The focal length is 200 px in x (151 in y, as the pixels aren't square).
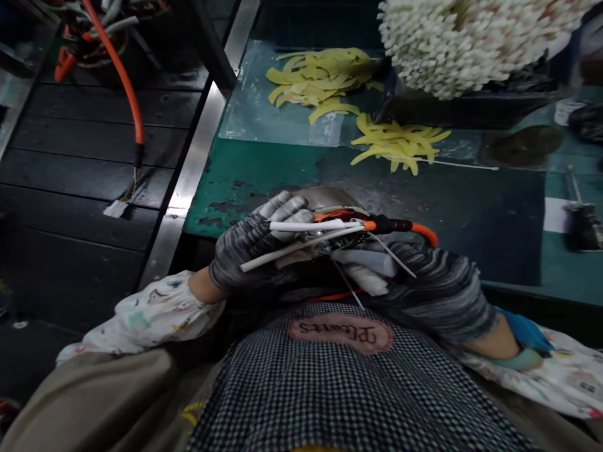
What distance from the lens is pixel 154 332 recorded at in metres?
0.199

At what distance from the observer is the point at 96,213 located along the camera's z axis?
1.068 feet

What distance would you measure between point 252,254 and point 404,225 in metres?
0.135

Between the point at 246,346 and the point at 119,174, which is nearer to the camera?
the point at 246,346

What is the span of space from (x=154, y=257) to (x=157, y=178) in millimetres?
187

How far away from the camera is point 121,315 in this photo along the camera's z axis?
8.29 inches

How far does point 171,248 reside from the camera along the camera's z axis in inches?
12.21

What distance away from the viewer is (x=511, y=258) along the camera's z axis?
1.005ft

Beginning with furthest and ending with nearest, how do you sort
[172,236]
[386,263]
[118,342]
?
[172,236] > [118,342] > [386,263]

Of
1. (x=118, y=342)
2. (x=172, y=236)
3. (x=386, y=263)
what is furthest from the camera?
(x=172, y=236)

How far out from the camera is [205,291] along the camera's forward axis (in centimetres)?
22.0

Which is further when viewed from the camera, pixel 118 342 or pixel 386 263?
pixel 118 342

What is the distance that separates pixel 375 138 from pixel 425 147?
0.074 meters

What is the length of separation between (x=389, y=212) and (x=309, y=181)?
13.6 centimetres

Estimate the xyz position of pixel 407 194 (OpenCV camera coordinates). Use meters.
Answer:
(0.154, -0.061, 0.315)

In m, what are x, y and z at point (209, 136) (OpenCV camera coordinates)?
(-0.162, -0.208, 0.329)

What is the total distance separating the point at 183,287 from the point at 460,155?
1.494ft

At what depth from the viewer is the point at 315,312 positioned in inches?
11.82

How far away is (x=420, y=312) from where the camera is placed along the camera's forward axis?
184 mm

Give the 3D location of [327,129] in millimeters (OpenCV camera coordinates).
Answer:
(39, -205, 324)

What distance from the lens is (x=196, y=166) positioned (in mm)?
324

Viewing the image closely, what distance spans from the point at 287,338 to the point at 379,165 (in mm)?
339

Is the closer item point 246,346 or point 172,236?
point 246,346
